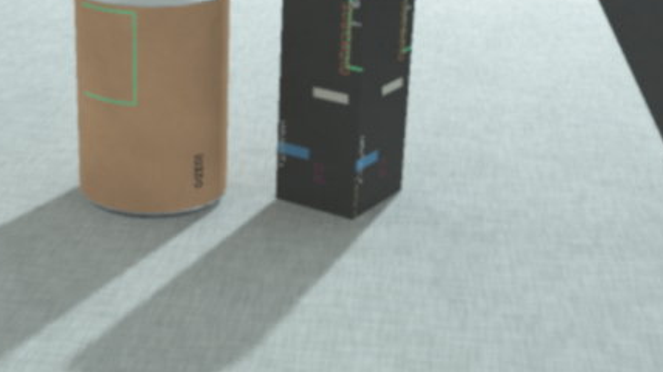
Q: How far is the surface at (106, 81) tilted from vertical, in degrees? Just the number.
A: 0
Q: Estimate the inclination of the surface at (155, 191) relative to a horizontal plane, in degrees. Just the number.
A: 90
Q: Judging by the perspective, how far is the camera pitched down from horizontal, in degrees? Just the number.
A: 22
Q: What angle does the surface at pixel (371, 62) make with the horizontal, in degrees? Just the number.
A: 90
